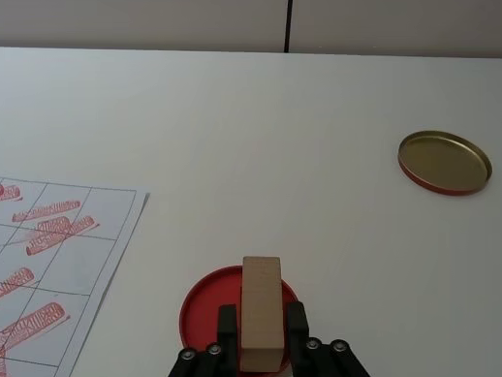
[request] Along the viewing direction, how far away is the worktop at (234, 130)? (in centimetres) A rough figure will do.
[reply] 31 centimetres
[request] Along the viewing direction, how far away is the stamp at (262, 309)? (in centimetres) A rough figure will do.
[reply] 16 centimetres
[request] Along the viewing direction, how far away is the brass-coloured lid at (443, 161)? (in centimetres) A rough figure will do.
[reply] 29 centimetres
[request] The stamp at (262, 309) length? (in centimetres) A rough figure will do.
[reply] 5 centimetres
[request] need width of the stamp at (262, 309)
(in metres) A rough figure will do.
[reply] 0.02 metres
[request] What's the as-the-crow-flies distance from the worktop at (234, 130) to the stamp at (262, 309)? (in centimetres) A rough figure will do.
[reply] 18 centimetres
